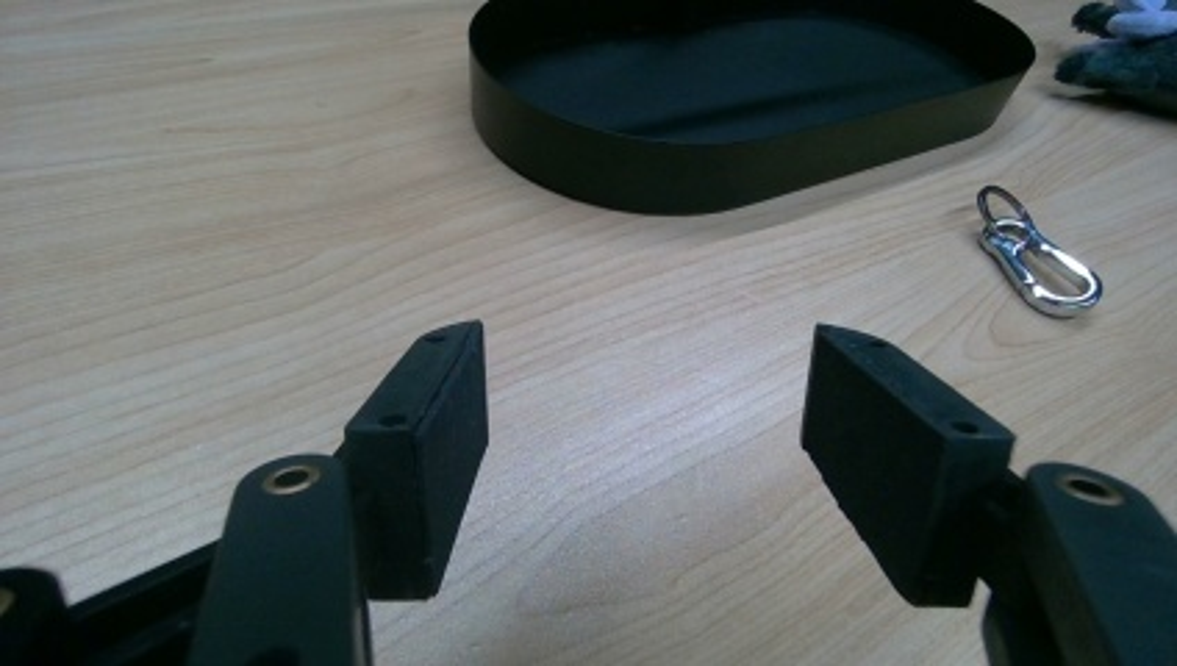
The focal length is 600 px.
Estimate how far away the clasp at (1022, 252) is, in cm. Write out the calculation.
Real span ≈ 5.2 cm
Opposite edges: (977, 210), (1085, 310)
Apparent span = √((1085 - 977)² + (310 - 210)²) = 147 px
Distance from the camera = focal length · real span / apparent span = 600 · 5.2 / 147 = 21.2 cm
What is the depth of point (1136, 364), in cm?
19.6
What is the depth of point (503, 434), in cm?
15.7
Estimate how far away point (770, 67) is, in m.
0.32
